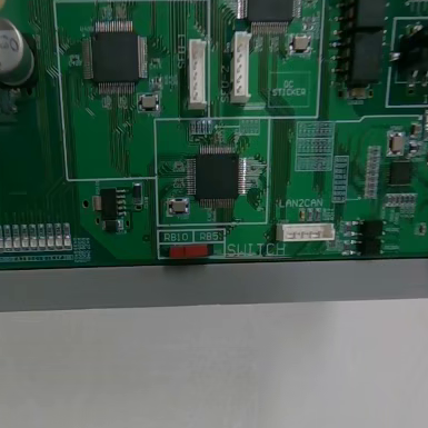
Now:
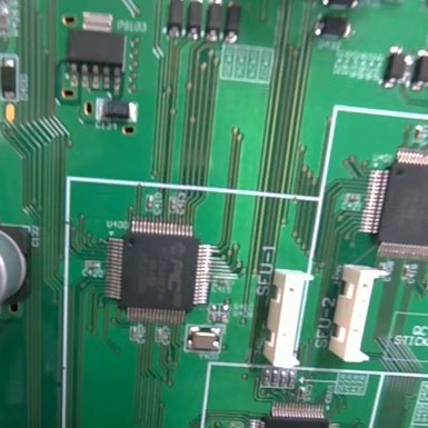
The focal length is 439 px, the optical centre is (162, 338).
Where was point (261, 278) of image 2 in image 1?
[179, 56]
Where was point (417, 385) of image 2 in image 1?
[294, 124]
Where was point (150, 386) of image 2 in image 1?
[119, 139]
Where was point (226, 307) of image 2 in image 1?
[160, 79]
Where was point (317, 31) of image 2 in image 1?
out of view
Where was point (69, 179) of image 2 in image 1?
[54, 1]
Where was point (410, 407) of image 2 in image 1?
[293, 142]
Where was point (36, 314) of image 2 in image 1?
[43, 94]
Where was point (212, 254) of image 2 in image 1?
[147, 42]
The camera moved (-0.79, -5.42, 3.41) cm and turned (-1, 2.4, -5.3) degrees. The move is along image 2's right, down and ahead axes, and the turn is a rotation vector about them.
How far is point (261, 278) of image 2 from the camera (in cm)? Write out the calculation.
In image 1: (179, 56)
Lens distortion: small
Corrected for the turn = (179, 56) rotated by (1, -2.4, 5.3) degrees = (187, 48)
Parallax in y = 48 - 278 = -230 px
Pixels from centre = 48 - 338 = -290 px
Depth = (focal length * move down - pixels from centre * move ahead) / parallax = (439 * (-5.42) - (-290) * 3.41) / (-230) = (-2379.38 - (-988.9)) / (-230) = -1390.48 / (-230) = 6.0 cm
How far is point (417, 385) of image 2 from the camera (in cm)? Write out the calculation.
In image 1: (294, 124)
Lens distortion: small
Corrected for the turn = (294, 124) rotated by (1, -2.4, 5.3) degrees = (295, 129)
Parallax in y = 129 - 385 = -256 px
Pixels from centre = 129 - 338 = -209 px
Depth = (focal length * move down - pixels from centre * move ahead) / parallax = (439 * (-5.42) - (-209) * 3.41) / (-256) = (-2379.38 - (-712.69)) / (-256) = -1666.69 / (-256) = 6.5 cm
